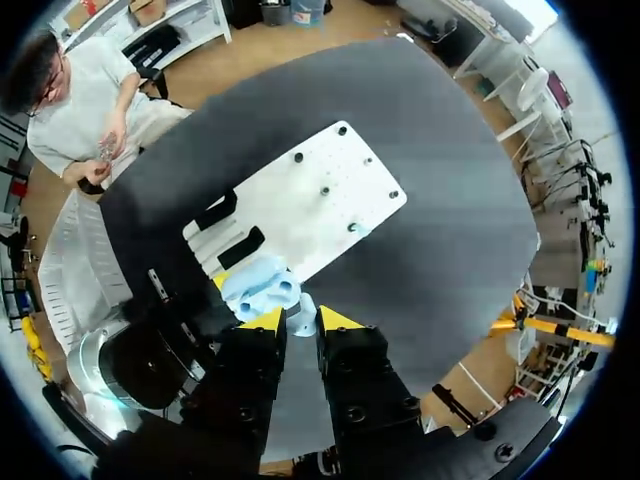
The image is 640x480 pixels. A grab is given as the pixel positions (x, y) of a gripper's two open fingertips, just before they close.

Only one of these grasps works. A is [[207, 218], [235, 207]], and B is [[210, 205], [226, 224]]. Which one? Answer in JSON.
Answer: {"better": "B", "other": "too_narrow"}

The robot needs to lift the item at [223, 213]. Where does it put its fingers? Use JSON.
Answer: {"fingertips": [[213, 200], [229, 225]]}

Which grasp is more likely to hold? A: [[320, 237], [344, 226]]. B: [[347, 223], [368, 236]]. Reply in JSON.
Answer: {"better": "B", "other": "misses"}

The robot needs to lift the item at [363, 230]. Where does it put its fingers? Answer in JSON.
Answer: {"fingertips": [[352, 240], [362, 219]]}

